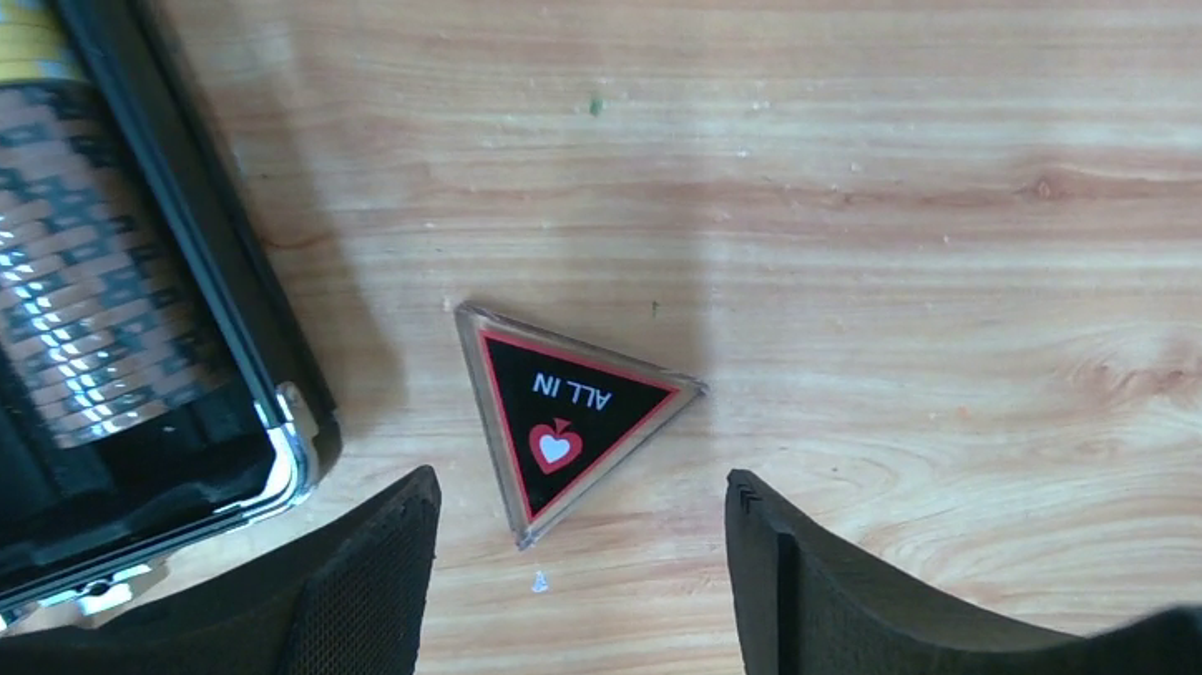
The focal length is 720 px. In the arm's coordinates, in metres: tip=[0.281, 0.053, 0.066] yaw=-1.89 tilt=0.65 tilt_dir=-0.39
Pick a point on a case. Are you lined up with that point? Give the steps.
Case: at (78, 476)
Going straight down, the gripper lands at: (582, 427)
Error right in the picture: about -0.136 m
Error up in the picture: about -0.011 m
Picture right, in the arm's axes = (cos(yaw), sin(yaw)) = (cos(-1.89), sin(-1.89)) = (-0.314, -0.949)
Picture up, in the arm's axes = (-sin(yaw), cos(yaw)) = (0.949, -0.314)
Move = error right * picture right + error up * picture up = -0.136 * (-0.314, -0.949) + (-0.011) * (0.949, -0.314) = (0.032, 0.133) m
Target = tip + move = (0.281, 0.053) + (0.032, 0.133) = (0.313, 0.186) m
Length of the move = sqrt(0.032^2 + 0.133^2) = 0.137 m
Lined up (within 0.02 m)? 0.137 >= 0.02, so no
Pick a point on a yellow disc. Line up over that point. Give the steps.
Yellow disc: at (0, 73)
Going straight down, the gripper lands at: (582, 427)
Error right in the picture: about -0.110 m
Error up in the picture: about 0.082 m
Picture right, in the arm's axes = (cos(yaw), sin(yaw)) = (cos(-1.89), sin(-1.89)) = (-0.314, -0.949)
Picture up, in the arm's axes = (-sin(yaw), cos(yaw)) = (0.949, -0.314)
Move = error right * picture right + error up * picture up = -0.110 * (-0.314, -0.949) + 0.082 * (0.949, -0.314) = (0.112, 0.079) m
Target = tip + move = (0.281, 0.053) + (0.112, 0.079) = (0.393, 0.132) m
Length of the move = sqrt(0.112^2 + 0.079^2) = 0.137 m
Lined up already (within 0.02 m)? 0.137 >= 0.02, so no
